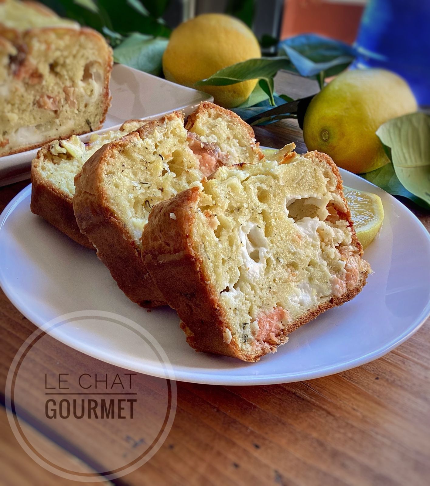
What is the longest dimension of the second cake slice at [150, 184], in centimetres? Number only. 9.5
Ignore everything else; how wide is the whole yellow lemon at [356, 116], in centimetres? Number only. 6.4
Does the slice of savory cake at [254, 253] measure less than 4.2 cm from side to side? no
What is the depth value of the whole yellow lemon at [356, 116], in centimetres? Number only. 46.4
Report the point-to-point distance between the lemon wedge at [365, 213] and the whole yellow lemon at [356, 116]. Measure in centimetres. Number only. 8.4
